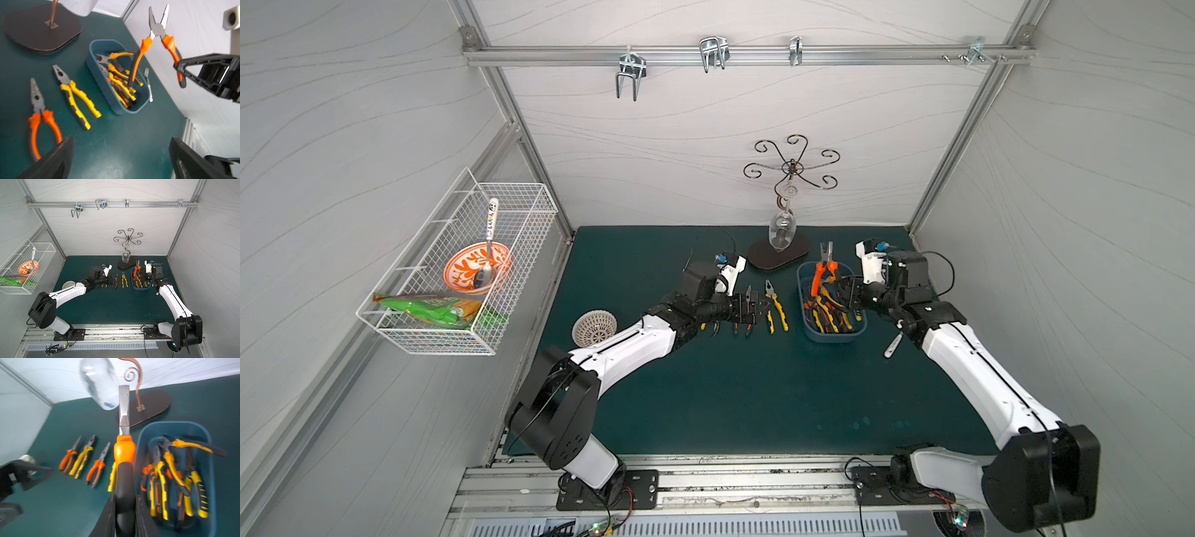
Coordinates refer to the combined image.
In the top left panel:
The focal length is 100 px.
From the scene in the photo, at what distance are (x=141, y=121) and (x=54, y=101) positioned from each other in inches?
11.22

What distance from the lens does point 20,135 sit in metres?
0.189

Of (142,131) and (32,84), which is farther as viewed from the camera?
(142,131)

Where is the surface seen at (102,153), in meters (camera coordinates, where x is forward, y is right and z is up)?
(0.257, -0.044, -0.148)

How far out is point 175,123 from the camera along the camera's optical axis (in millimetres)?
510

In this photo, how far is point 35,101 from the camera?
208 mm

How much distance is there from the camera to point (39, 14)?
28.5cm

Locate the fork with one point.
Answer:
(149,83)

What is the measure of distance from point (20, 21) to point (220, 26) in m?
0.699

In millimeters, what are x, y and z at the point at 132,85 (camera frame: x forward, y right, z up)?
(401, 51, 14)

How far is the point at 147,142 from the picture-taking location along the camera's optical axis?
355mm

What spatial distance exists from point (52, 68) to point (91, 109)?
0.475 ft

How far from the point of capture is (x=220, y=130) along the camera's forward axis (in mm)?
542

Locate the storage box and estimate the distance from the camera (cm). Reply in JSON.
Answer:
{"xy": [98, 72], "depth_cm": 29.6}

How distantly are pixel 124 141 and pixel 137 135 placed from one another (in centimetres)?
5.6

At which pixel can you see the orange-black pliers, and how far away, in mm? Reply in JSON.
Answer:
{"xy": [157, 29], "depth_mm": 180}

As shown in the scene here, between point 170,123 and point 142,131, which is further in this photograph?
point 170,123

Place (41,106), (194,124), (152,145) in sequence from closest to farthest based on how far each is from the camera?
(41,106) → (152,145) → (194,124)

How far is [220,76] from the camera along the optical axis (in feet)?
0.545

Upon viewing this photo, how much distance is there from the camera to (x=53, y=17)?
0.278m
